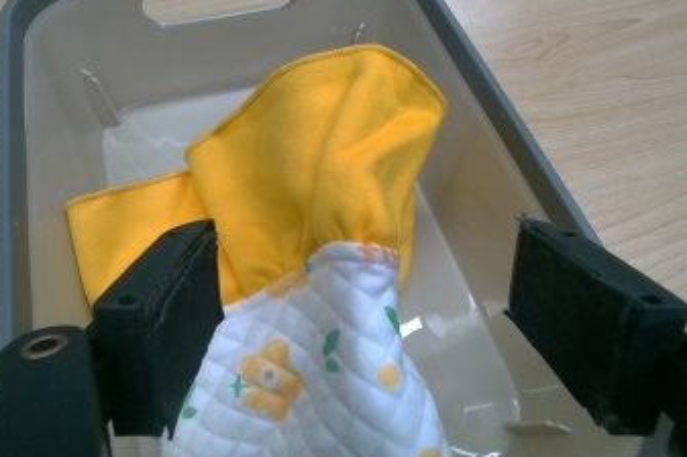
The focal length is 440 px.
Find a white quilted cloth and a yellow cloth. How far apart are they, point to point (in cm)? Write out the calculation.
White quilted cloth: pixel (308, 396), depth ≈ 15.6 cm
Yellow cloth: pixel (300, 178), depth ≈ 16.0 cm
Gap across the image ≈ 7.8 cm
Depth gap = 16.0 − 15.6 = 0.4 cm
Straight-line distance = √(gap across the image² + depth gap²) = √(7.8² + 0.4²) = 7.8 cm
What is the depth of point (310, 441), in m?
0.15
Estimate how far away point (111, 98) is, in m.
0.26
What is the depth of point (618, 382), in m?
0.07
